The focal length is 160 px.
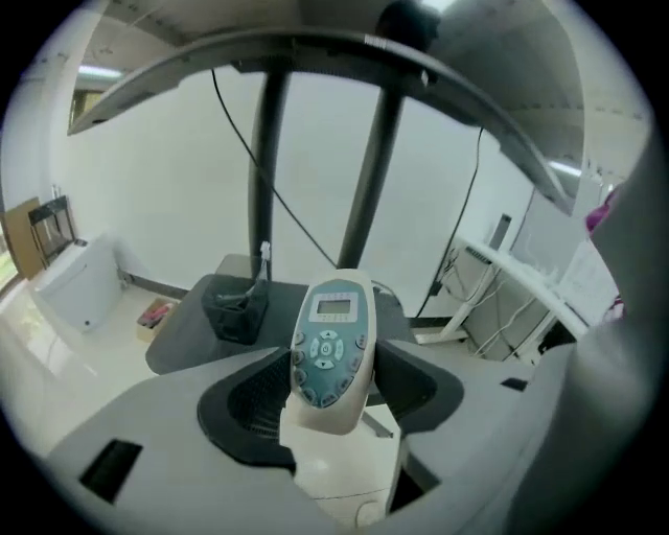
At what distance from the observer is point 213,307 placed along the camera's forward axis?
0.573 feet

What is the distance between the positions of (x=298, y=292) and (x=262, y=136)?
31.2 centimetres

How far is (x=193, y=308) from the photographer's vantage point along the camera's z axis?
0.236 metres

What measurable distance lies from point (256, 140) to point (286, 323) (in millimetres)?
330

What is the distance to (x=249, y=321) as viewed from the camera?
0.200m

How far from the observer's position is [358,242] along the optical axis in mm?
330

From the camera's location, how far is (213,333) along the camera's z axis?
0.692 ft

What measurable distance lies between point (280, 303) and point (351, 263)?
174 mm

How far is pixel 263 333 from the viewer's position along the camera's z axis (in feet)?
0.770

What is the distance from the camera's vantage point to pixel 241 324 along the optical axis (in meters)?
0.192

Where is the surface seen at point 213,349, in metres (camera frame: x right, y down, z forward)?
(-0.185, 0.130, 0.191)

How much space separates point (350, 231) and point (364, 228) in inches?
1.14

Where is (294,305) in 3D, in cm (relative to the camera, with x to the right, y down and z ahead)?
(-7.9, 7.9, 30.1)

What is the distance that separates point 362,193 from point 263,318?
294mm

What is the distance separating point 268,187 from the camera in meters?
0.269

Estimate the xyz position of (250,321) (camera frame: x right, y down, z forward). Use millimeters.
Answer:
(-120, 80, 203)

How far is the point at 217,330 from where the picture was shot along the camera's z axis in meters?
0.197

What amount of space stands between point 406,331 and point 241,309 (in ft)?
0.988
